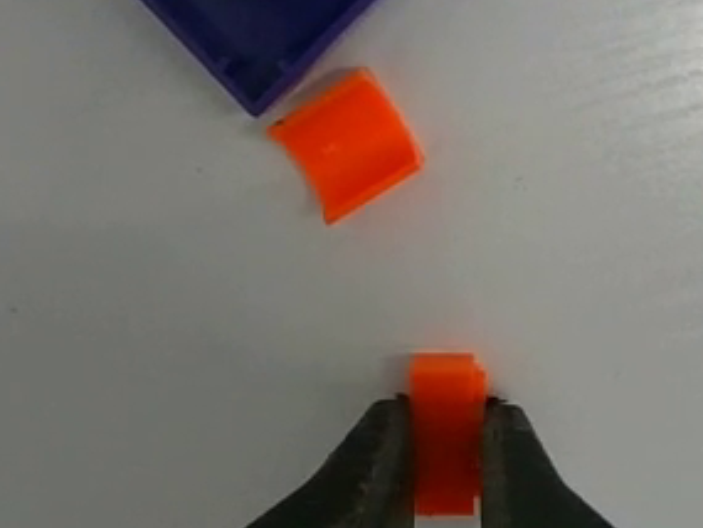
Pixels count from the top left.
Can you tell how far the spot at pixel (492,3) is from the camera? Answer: I'd say 134mm.
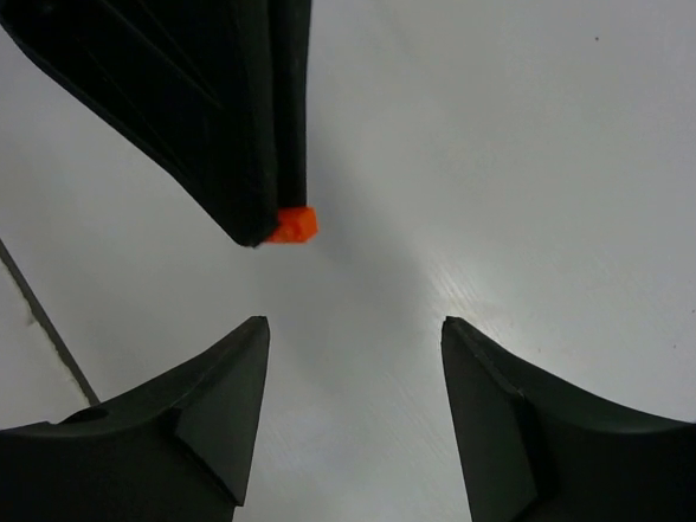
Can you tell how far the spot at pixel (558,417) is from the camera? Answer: I'd say 70mm.
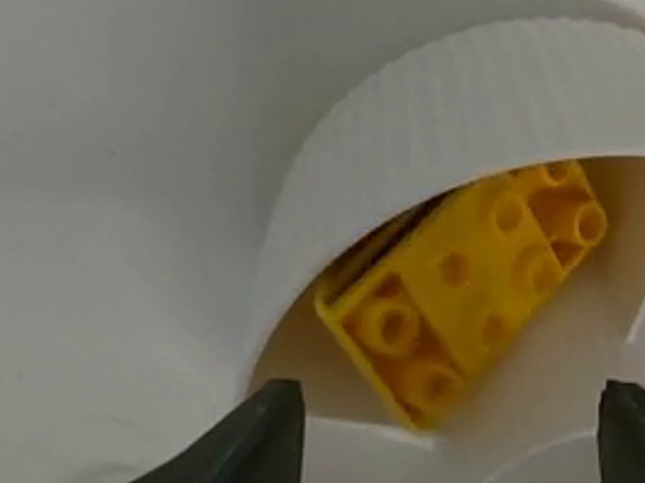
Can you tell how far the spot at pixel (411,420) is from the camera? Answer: I'd say 201mm.
